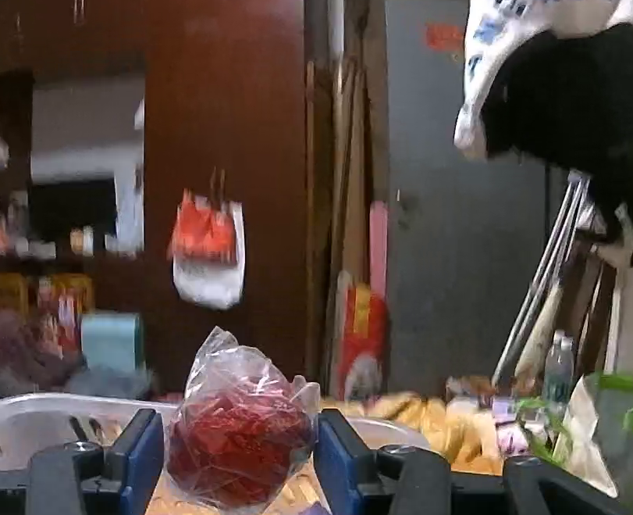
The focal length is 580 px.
What's the camera depth reading for the spot at pixel (x=407, y=130) in metres? No need to be exact. 2.7 m.
Depth estimate for the dark wooden wardrobe at (x=230, y=139), please. (Unit: metres) No need to be exact. Answer N/A if you can't see it. 2.5 m.
